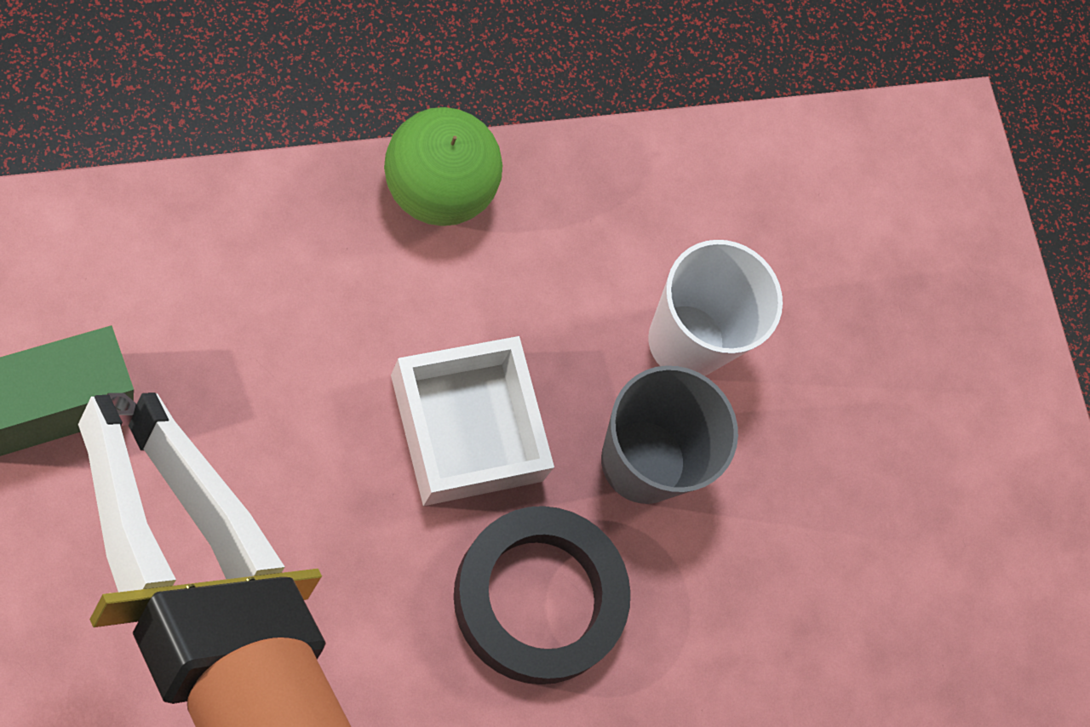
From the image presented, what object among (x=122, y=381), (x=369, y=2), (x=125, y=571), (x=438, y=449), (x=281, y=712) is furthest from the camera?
(x=369, y=2)

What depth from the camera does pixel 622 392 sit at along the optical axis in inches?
50.16

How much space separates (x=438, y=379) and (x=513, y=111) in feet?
3.044

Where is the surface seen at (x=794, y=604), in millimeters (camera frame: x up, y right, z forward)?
(-165, 171, 1337)

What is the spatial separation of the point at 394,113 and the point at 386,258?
85.0 cm

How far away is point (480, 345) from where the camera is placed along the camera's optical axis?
1312 mm

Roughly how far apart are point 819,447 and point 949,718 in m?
0.205

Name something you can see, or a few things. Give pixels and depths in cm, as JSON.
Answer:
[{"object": "tray", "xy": [471, 420], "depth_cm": 132.8}, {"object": "cup", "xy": [668, 435], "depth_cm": 135.3}]

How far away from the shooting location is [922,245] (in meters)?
1.449

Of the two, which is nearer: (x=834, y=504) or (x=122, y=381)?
(x=122, y=381)

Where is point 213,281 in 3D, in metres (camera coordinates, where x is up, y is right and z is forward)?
(0.056, -0.224, 1.324)

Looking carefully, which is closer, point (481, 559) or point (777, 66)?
point (481, 559)

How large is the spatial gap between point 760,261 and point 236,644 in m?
0.519

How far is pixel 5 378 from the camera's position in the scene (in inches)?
47.83

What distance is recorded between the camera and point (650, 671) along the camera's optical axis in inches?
51.22

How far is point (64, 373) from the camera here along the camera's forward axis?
48.17 inches

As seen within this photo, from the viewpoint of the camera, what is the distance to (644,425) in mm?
1352

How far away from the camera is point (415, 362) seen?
1.298 m
